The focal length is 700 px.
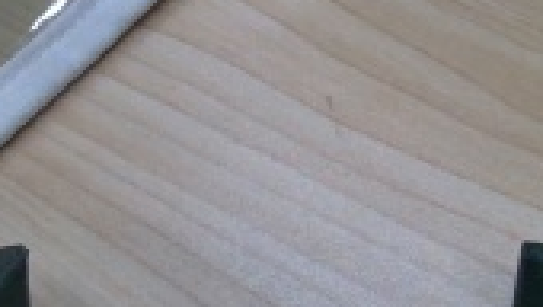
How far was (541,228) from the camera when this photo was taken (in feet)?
0.415

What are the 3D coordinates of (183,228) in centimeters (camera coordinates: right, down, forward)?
(-1.5, 1.3, 11.9)

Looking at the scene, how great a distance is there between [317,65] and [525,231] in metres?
0.051

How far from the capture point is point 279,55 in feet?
0.476

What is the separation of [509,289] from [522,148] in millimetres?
30

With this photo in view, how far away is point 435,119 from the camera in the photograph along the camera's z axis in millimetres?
139

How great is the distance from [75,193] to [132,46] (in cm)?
3.7

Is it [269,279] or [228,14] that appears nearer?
[269,279]

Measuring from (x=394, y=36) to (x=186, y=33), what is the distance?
43mm

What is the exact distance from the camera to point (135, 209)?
0.396 ft

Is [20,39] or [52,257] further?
[20,39]

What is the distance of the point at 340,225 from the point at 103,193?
42 millimetres

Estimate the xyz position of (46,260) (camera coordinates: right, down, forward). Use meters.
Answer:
(-0.038, 0.018, 0.113)

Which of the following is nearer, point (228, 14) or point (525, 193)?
point (525, 193)

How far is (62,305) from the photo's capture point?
0.357 feet

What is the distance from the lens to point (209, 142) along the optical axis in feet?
0.429

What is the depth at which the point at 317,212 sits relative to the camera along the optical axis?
124mm

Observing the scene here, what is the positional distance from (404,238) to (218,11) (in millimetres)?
63

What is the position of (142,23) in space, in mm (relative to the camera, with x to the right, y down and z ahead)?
(-27, -27, 147)

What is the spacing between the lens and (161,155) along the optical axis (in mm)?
128

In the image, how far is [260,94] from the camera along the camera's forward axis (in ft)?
0.455
